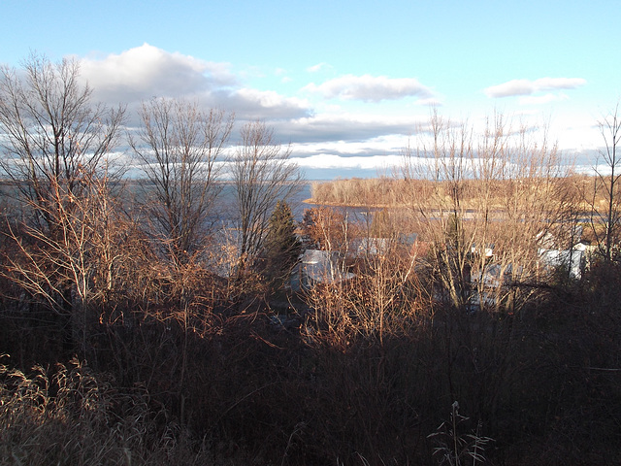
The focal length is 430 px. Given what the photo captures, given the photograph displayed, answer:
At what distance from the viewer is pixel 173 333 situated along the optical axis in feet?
30.7

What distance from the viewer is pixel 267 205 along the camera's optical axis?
27719mm

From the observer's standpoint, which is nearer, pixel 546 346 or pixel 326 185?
pixel 546 346

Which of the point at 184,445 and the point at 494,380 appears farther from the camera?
the point at 494,380

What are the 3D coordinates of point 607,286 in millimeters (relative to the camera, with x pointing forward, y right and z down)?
(7973, 5498, 996)

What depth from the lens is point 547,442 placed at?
667cm

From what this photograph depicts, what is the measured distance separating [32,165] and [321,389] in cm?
1516

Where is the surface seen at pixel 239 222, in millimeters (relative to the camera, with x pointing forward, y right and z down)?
(27125, -4486, -641)

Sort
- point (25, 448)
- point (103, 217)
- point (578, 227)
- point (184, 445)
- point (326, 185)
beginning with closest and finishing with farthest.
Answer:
1. point (25, 448)
2. point (184, 445)
3. point (103, 217)
4. point (578, 227)
5. point (326, 185)

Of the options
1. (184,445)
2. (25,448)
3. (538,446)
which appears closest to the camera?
(25,448)

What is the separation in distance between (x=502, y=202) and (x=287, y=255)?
40.5 feet

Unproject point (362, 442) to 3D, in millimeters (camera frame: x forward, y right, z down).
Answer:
(7492, 902, 3633)

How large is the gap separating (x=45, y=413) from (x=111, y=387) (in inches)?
100

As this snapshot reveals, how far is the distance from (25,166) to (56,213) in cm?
1077

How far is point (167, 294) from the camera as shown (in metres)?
9.57

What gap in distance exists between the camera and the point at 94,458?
3.59 m

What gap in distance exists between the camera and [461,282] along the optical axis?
11523 mm

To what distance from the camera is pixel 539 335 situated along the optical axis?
26.1 ft

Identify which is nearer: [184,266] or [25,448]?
[25,448]

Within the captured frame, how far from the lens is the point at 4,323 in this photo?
387 inches

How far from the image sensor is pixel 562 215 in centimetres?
1700

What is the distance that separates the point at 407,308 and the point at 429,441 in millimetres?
4774

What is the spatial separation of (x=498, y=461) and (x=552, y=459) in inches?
38.8
